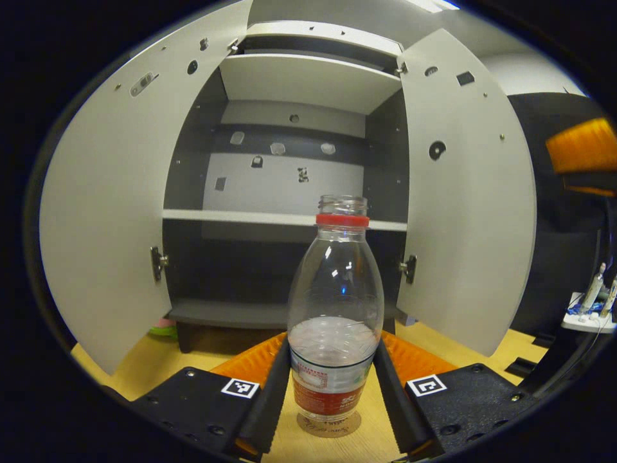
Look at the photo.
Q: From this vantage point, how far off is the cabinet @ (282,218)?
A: 32.5 centimeters.
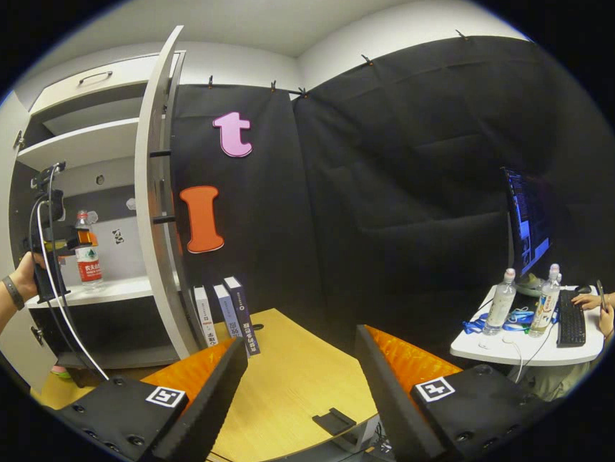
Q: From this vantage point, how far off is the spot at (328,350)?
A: 73.2 centimeters.
